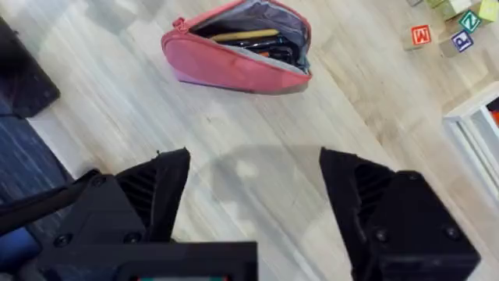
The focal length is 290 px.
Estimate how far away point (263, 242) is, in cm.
49.1
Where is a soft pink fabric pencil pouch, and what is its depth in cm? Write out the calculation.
Pixel: (210, 63)
Edges: (162, 46), (309, 46)
Size in pixels = 309 - 162 = 147 px
Physical size: about 22.1 cm
Distance from the camera = focal length * physical size / size in pixels = 290 * 22.1 / 147 = 43.6 cm
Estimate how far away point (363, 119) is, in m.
0.492
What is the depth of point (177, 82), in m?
0.478
